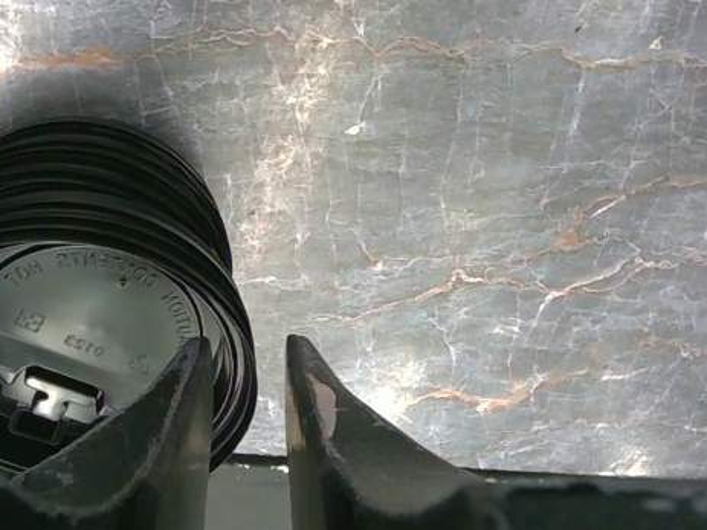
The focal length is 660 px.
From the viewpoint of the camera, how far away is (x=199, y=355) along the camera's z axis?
0.413ft

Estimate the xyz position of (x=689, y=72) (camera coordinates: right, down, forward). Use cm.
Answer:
(11.6, -6.7, 25.0)

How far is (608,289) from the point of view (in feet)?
0.988

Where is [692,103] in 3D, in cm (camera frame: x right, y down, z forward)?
(12.0, -5.8, 25.8)

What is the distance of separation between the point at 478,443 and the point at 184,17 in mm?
248

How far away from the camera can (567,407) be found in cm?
34.1

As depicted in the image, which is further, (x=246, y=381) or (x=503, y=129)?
(x=503, y=129)

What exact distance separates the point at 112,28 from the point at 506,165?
0.145 metres

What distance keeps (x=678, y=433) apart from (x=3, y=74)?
369 mm

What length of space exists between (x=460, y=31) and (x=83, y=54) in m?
0.117

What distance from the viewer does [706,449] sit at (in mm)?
396

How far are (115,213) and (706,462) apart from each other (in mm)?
378

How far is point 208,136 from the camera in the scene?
0.211 meters

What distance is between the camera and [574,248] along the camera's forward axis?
11.13 inches

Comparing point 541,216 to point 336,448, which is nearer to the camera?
point 336,448

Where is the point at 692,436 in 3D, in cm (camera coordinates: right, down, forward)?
(18.0, 9.2, 38.4)

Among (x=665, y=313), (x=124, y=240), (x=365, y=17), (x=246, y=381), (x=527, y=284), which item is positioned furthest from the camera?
(x=665, y=313)

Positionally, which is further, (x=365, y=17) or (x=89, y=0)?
(x=365, y=17)

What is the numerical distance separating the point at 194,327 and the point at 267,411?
0.429ft

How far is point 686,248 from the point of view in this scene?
0.985 ft

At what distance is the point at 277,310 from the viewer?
0.847 ft

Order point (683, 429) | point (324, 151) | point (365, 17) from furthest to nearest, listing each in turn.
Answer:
point (683, 429)
point (324, 151)
point (365, 17)

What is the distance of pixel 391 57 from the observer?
0.214m
